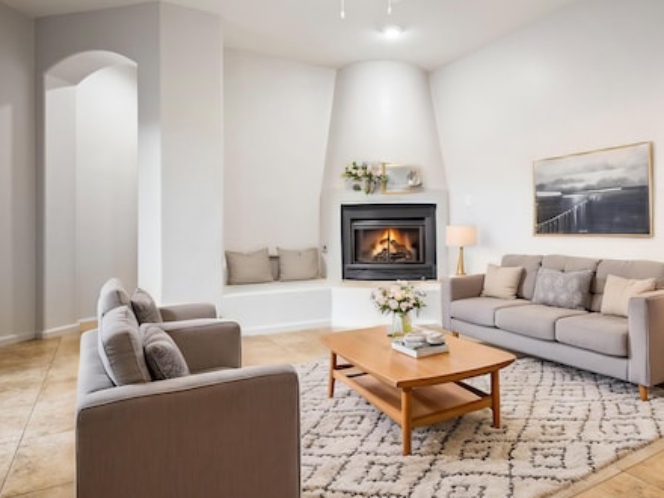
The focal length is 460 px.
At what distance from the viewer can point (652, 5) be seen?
3.41 meters

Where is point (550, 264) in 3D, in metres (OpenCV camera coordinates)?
(2.08, 0.15, 4.21)

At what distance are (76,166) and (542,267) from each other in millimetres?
5023

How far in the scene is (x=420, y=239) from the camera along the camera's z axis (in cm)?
575

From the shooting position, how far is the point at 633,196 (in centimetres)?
368

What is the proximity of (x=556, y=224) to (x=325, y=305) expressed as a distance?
263cm

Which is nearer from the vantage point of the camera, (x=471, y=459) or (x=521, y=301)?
(x=471, y=459)

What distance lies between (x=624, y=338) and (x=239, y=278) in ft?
13.0

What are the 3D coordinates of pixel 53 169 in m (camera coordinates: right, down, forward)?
(-2.86, -0.83, 4.98)

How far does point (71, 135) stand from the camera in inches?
203

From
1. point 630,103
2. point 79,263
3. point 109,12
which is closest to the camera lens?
point 630,103

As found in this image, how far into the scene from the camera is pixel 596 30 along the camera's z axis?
3838 mm

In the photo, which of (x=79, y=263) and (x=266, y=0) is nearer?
(x=266, y=0)

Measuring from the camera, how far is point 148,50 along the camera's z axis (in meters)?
4.36

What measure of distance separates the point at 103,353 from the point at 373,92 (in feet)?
15.6

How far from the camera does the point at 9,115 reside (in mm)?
4651

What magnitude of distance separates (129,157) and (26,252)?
158 cm

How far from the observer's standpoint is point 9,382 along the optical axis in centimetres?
368

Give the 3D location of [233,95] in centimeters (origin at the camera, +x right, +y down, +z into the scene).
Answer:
(-117, -184, 552)

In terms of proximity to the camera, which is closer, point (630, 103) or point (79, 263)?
point (630, 103)

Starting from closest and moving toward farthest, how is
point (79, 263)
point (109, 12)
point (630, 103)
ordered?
point (630, 103) < point (109, 12) < point (79, 263)

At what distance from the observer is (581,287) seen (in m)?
3.67

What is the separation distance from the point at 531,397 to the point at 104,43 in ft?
15.9
